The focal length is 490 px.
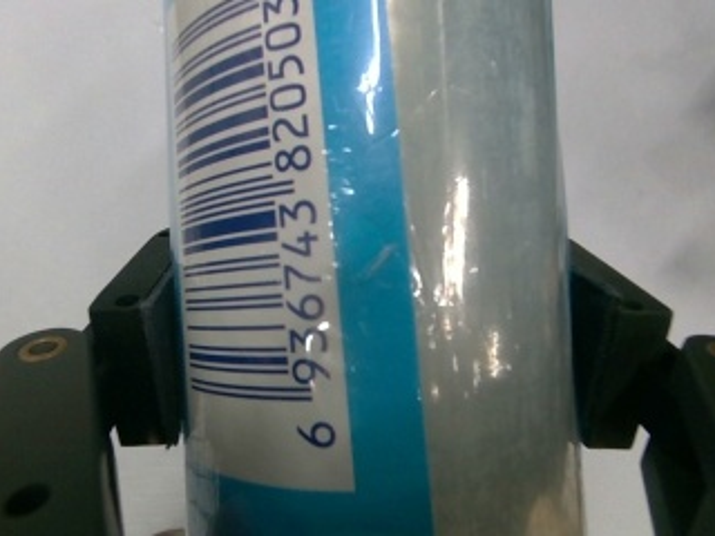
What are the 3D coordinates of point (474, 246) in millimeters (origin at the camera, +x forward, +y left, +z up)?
(67, -16, 3)

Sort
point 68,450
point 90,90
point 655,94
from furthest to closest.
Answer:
point 655,94 > point 90,90 > point 68,450

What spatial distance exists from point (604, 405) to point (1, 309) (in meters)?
0.209

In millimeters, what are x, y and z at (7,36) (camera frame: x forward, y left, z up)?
(203, 154, 102)

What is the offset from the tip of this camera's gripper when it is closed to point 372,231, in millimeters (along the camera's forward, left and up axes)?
(-48, 1, 7)

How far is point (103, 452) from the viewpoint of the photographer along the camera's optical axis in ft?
0.185

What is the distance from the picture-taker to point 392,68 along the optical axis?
0.211ft

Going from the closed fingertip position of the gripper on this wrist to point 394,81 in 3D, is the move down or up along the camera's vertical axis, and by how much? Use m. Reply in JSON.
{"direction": "up", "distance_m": 0.027}

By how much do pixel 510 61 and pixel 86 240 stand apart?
184 mm

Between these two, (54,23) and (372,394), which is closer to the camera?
(372,394)

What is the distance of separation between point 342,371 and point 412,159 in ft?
0.097

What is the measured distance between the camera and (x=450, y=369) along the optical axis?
0.065 meters

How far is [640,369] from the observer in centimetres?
8.0

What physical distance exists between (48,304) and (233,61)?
0.166m

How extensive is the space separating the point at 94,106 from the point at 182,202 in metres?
0.166

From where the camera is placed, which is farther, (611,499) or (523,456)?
(611,499)

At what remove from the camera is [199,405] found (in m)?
0.075

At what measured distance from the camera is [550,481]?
7.2cm

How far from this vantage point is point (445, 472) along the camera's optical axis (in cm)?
6.4

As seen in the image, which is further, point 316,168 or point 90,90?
point 90,90

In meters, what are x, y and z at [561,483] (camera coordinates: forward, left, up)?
(0.074, -0.030, -0.032)

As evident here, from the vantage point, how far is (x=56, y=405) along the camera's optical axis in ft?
0.195

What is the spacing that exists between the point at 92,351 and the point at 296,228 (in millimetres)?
37

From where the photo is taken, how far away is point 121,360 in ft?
0.245

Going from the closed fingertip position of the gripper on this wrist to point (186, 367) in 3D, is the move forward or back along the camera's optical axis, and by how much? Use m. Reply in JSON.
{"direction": "back", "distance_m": 0.033}

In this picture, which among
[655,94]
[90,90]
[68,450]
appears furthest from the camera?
[655,94]

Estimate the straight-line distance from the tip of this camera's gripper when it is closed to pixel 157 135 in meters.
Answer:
0.145
